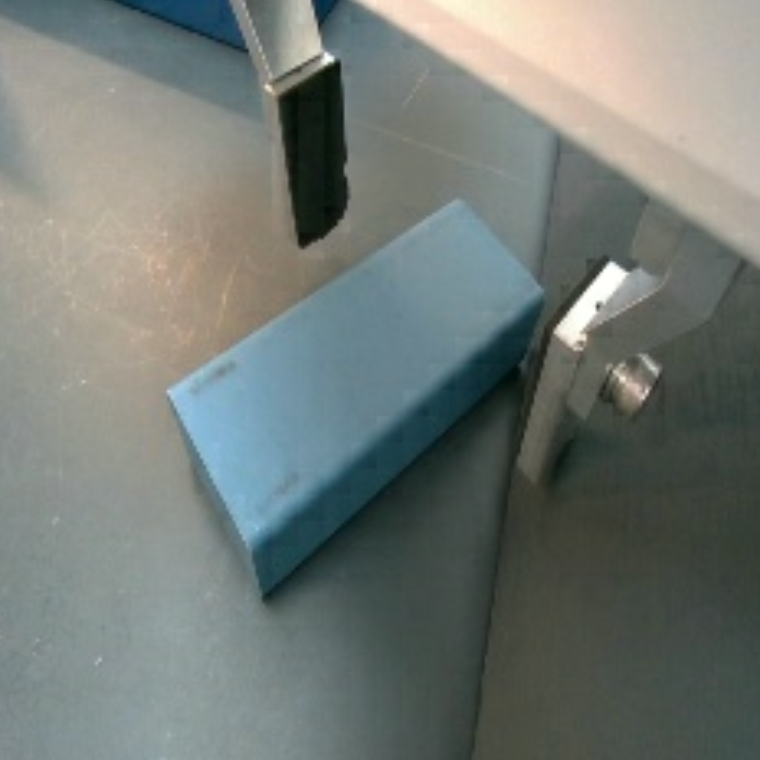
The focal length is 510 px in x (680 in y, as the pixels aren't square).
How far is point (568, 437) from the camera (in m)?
0.134
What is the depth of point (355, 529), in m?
0.141
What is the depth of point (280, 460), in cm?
11.9
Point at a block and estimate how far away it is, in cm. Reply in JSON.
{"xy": [293, 430], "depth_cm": 12.3}
